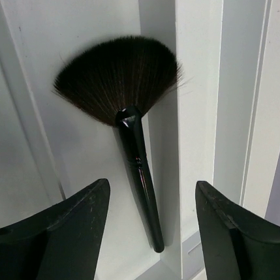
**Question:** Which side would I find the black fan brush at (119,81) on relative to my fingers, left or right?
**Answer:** Left

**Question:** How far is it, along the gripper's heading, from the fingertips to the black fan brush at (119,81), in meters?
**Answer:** 0.039 meters

